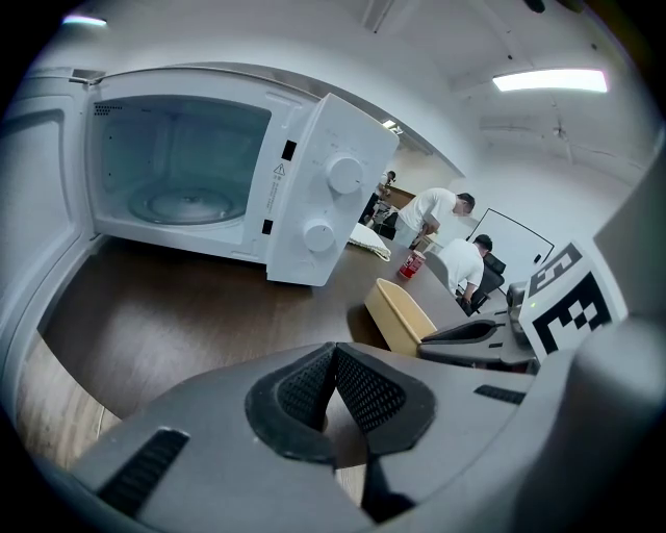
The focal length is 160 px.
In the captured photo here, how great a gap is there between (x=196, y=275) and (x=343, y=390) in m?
0.233

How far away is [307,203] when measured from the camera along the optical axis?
16.7 cm

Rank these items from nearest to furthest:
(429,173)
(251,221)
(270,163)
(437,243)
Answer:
(270,163), (251,221), (437,243), (429,173)

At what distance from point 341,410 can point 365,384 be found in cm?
11.5

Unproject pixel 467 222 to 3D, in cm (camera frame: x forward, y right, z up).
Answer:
(225.1, 240.3, 75.9)

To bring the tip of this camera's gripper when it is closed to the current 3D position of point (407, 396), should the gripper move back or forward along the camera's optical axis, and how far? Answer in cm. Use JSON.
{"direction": "back", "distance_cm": 6.6}

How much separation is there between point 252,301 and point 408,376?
0.201m

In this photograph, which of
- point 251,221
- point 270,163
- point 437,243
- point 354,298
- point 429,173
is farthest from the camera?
point 429,173

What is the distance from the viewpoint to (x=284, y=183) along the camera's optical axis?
17.3 cm

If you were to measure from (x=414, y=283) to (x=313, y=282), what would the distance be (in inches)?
15.05

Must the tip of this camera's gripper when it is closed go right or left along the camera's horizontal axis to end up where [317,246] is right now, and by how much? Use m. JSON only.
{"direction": "left", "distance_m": 0.027}

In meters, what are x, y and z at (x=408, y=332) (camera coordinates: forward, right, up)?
(0.184, 0.098, -0.089)

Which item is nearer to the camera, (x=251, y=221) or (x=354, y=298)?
(x=251, y=221)

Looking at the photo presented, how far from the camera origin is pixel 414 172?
3.522 metres

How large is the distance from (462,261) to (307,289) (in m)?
1.334

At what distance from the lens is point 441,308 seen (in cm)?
42.3

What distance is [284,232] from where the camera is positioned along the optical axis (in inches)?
7.18

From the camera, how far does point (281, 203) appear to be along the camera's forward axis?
0.572 feet

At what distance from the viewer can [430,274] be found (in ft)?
2.163

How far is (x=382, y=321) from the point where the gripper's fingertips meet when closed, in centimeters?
14.0

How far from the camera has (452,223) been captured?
8.407ft

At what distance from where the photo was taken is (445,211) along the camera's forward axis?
126.5 cm

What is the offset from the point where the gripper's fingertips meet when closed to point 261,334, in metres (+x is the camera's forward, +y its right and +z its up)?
(0.057, -0.092, -0.030)

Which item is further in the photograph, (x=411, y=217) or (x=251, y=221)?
(x=411, y=217)

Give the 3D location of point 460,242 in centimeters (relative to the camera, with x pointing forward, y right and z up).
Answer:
(115.9, 112.4, 20.0)

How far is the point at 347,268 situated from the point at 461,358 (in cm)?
29.3

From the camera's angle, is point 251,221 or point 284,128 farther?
point 251,221
